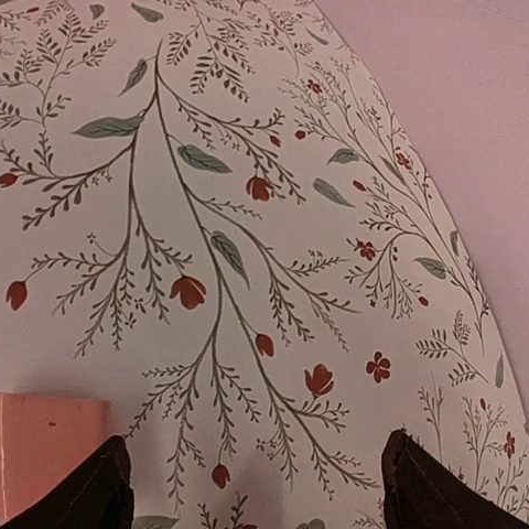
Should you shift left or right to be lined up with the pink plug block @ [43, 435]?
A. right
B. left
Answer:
B
